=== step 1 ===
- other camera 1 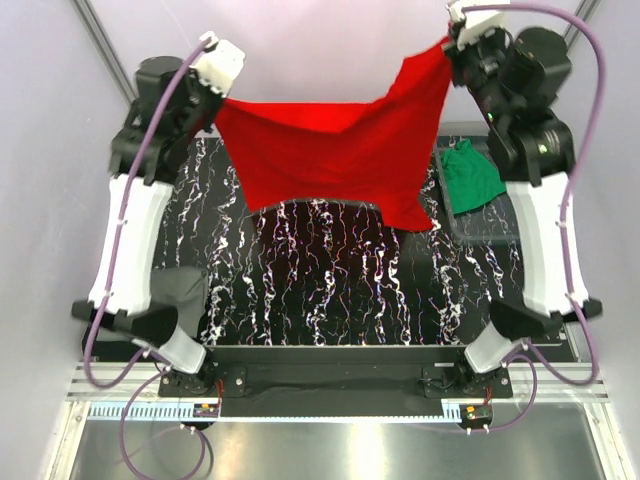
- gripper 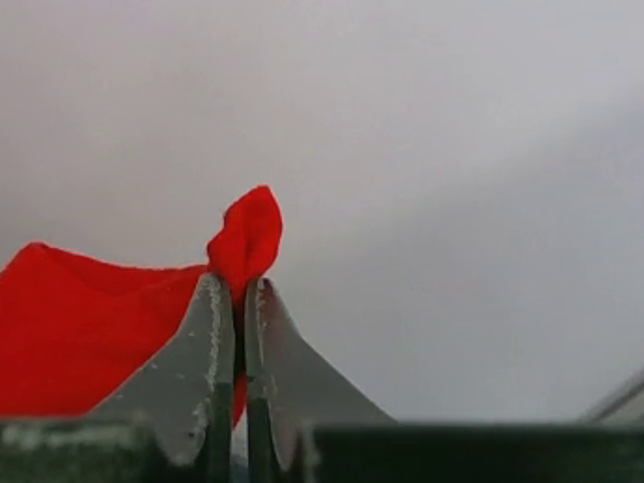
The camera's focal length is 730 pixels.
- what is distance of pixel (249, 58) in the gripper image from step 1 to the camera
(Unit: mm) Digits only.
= 504
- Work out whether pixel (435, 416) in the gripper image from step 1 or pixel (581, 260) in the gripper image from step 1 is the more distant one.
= pixel (435, 416) in the gripper image from step 1
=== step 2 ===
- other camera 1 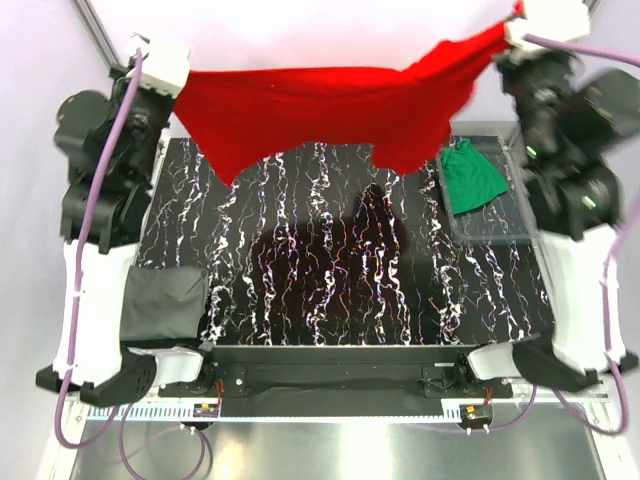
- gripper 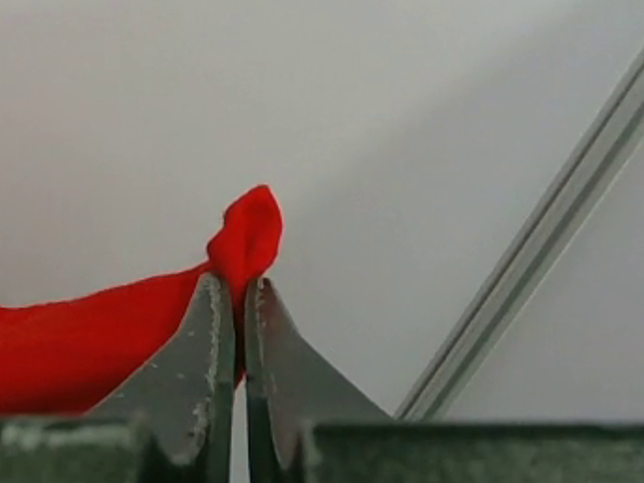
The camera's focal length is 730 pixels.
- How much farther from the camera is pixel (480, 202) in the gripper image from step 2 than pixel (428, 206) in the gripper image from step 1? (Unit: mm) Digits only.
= 98
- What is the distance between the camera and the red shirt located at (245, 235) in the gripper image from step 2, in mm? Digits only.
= 143
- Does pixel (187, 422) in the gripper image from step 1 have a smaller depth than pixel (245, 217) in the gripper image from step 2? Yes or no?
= yes
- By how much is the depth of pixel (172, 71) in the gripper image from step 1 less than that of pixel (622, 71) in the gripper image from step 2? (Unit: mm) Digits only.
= 101
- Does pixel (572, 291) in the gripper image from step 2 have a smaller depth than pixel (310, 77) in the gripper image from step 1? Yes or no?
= no
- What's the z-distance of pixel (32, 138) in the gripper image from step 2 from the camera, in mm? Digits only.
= 580
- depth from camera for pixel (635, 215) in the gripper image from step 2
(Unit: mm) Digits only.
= 641
